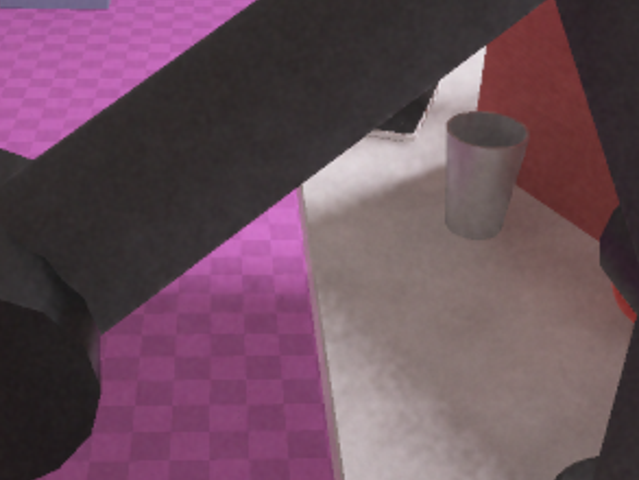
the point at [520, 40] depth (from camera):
860 mm
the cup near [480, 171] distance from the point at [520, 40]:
141 mm
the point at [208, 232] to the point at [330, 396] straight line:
384 mm
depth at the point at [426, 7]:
307 mm
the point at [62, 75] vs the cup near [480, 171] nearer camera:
The cup near [480, 171]
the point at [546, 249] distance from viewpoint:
829 mm
